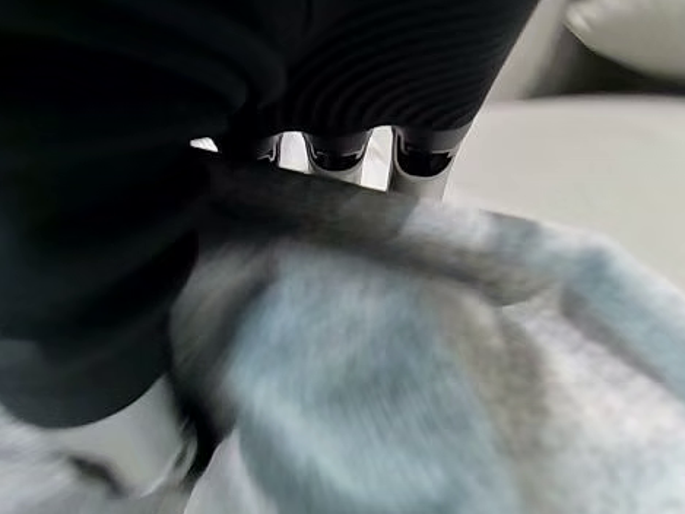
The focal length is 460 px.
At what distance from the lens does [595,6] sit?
1.620 feet

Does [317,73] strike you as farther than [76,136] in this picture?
Yes

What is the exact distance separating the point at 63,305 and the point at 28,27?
0.034m

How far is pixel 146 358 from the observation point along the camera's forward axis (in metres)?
0.078

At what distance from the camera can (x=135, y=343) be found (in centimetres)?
7.2

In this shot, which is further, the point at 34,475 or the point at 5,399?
the point at 34,475

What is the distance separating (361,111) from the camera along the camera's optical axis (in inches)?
3.52

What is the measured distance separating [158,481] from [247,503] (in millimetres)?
21

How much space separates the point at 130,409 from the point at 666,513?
0.128 m

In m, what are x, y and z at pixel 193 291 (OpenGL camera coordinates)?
(-0.035, -0.008, -0.107)

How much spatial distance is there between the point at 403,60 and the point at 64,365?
0.230 feet

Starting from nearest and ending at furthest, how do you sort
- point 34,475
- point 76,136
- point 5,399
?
point 76,136 → point 5,399 → point 34,475

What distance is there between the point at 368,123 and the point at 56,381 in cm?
7.2

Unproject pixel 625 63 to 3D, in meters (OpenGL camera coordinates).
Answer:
(0.281, 0.192, -0.493)

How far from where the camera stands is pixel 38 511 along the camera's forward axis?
0.351 ft

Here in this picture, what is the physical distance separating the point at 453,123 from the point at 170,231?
0.061 metres

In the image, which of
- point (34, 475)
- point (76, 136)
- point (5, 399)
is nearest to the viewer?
point (76, 136)

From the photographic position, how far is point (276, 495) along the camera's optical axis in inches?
3.95

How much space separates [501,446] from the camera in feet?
0.368

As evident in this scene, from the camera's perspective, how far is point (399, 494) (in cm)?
10.2

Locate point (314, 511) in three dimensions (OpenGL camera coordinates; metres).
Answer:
(-0.006, -0.057, -0.099)

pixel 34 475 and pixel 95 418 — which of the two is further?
pixel 34 475

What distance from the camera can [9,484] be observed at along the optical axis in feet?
0.350
